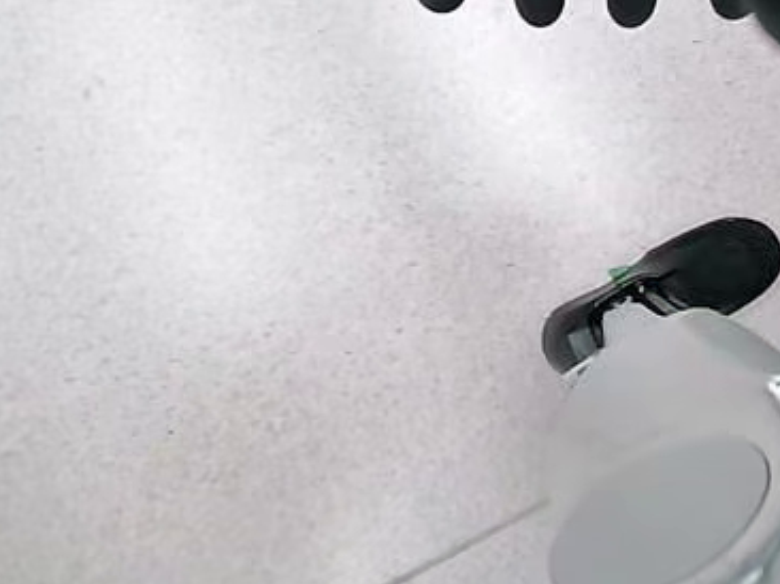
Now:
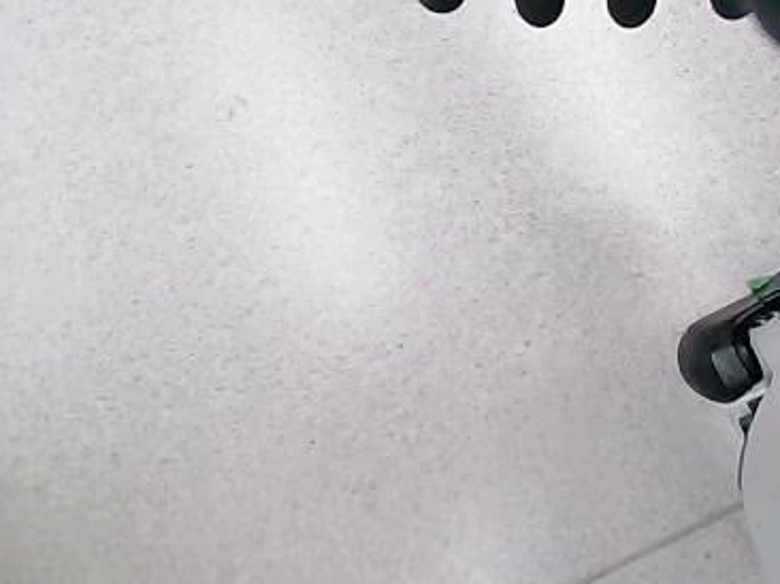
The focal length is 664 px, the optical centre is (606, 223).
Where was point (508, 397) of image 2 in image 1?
[377, 383]
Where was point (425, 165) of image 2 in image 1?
[297, 154]
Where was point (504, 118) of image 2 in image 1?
[380, 111]
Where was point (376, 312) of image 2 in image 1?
[242, 300]
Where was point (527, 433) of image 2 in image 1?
[396, 417]
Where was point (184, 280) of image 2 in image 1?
[31, 266]
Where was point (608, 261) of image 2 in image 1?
[480, 251]
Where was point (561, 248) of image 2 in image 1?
[435, 239]
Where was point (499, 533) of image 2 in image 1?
[366, 515]
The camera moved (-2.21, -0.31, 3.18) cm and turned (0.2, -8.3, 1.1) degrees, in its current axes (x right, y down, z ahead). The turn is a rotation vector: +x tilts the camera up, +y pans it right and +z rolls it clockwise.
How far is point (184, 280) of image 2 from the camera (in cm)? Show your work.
In image 1: (31, 266)
Lens distortion: small
Corrected for the turn = (31, 266) rotated by (-0.2, 8.3, -1.1) degrees = (182, 273)
Parallax in y = 273 - 280 = -7 px, too small to triangulate
Depth by eye ≈ 48.7 cm
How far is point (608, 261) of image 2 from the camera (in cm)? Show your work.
In image 1: (480, 251)
Lens distortion: small
Corrected for the turn = (480, 251) rotated by (-0.2, 8.3, -1.1) degrees = (578, 254)
Parallax in x = 578 - 608 = -30 px
Pixels from centre = 578 - 606 = -28 px
Depth = (focal length * move right - pixels from centre * move ahead) / parallax = (664 * (-2.21) - (-28) * 3.18) / (-30) = (-1467.44 - (-89.04)) / (-30) = -1378.4 / (-30) = 45.9 cm
